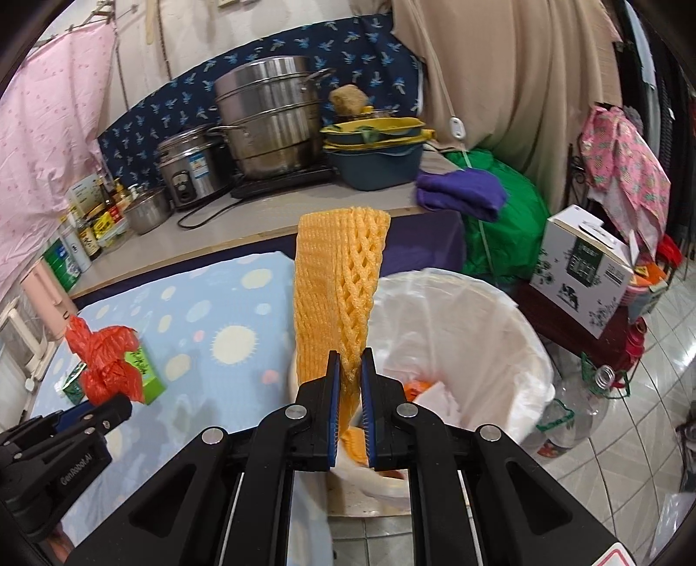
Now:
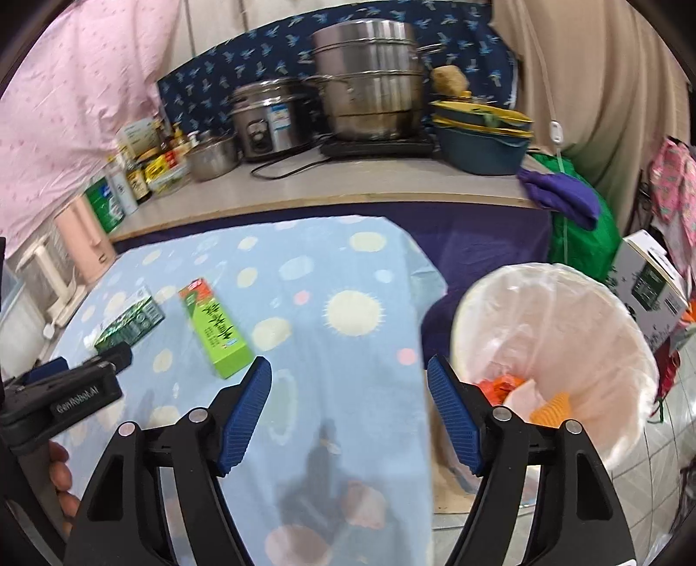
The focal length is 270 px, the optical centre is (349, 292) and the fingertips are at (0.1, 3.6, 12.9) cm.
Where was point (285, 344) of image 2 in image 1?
[185, 374]
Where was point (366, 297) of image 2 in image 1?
[245, 330]
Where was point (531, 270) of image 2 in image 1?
[391, 282]
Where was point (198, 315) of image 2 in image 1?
[127, 358]
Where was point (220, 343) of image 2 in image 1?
[139, 378]
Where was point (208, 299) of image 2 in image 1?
[135, 344]
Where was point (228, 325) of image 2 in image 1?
[145, 364]
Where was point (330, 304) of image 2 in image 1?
[217, 339]
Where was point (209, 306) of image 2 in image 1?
[135, 350]
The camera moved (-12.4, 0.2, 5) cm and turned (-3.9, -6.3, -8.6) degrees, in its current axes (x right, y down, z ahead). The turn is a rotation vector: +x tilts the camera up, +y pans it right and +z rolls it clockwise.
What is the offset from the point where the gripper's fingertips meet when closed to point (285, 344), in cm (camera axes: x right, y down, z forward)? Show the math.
Same point in image 1: (185, 374)
Lens distortion: too large to triangulate
Depth by eye ≈ 26.6 cm
Right of the camera ≈ -6.6 cm
Down from the camera ≈ 5.2 cm
Offset = (right, down, depth) - fingertips = (-6.6, 5.2, 26.6) - (0.1, 3.6, 12.9) = (-6.7, 1.6, 13.7) cm
Between the fingers? no
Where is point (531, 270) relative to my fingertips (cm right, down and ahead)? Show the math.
Same point in image 1: (391, 282)
Lens distortion: too large to triangulate
Depth by eye ≈ 26.4 cm
Right of the camera ≈ 21.3 cm
Down from the camera ≈ -2.6 cm
Offset = (right, down, depth) - fingertips = (21.3, -2.6, 26.4) - (0.1, 3.6, 12.9) = (21.2, -6.2, 13.5) cm
Between the fingers? no
